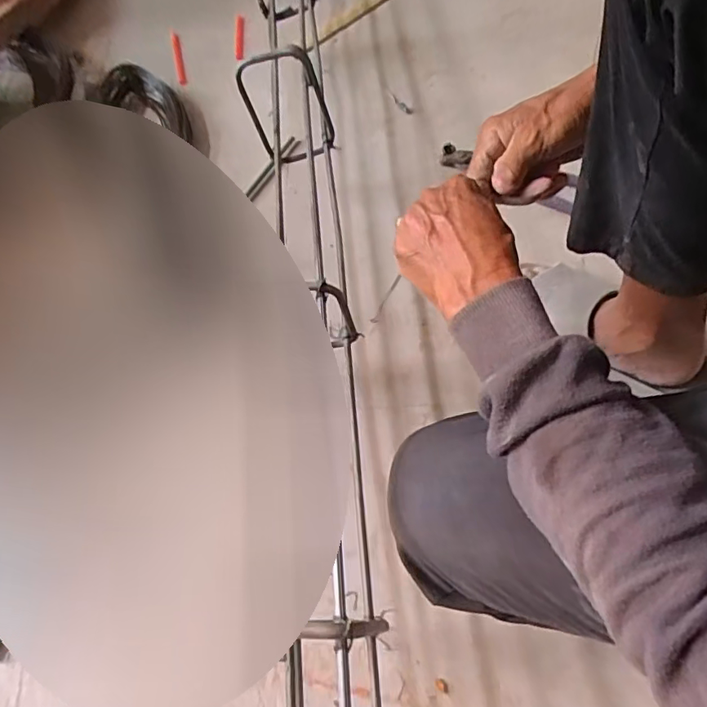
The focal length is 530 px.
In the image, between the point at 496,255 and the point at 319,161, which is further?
the point at 319,161

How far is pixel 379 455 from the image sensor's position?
0.552m

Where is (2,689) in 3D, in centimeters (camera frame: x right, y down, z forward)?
(-32.3, 30.9, 48.5)

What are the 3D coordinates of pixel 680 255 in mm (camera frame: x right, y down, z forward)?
(249, -75, 400)

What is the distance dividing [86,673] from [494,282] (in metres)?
0.511

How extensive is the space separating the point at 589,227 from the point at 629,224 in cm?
3.9

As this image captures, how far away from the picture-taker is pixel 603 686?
465mm

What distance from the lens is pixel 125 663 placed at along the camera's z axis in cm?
50.1

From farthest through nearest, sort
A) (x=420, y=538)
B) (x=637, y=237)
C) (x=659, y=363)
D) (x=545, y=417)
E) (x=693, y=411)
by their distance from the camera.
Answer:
1. (x=659, y=363)
2. (x=637, y=237)
3. (x=420, y=538)
4. (x=693, y=411)
5. (x=545, y=417)

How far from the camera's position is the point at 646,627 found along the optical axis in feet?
0.733

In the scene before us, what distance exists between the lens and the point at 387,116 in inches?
29.92

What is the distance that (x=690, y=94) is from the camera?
281mm

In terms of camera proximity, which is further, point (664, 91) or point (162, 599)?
point (162, 599)

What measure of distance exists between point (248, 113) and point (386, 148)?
0.204 m

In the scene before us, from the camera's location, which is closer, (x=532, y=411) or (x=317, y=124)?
(x=532, y=411)

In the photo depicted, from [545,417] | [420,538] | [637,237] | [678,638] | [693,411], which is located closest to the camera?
[678,638]

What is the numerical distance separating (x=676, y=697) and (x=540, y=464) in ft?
0.362

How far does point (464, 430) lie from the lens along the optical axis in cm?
38.2

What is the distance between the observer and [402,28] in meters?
0.914

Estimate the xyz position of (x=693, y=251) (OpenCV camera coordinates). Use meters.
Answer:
(0.257, -0.078, 0.398)

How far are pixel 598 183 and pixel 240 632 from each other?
52.5cm

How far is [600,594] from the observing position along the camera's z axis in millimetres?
246

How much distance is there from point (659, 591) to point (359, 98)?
707 millimetres
